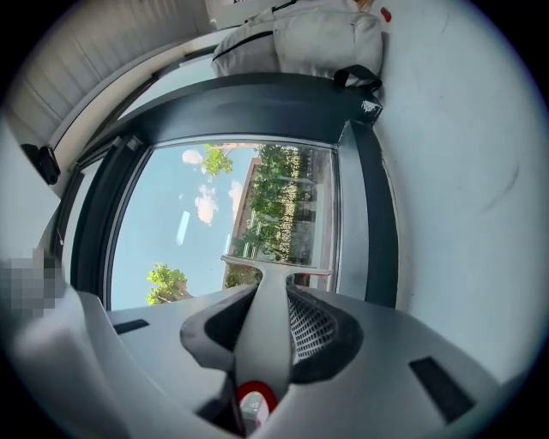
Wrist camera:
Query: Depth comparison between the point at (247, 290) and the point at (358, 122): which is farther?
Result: The more distant is the point at (358, 122).
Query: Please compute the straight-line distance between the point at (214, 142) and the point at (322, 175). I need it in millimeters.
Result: It's about 287 millimeters.
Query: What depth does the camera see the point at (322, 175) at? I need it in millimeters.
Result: Close to 274 millimeters.
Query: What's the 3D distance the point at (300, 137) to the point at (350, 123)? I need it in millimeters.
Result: Roughly 109 millimeters in a straight line.
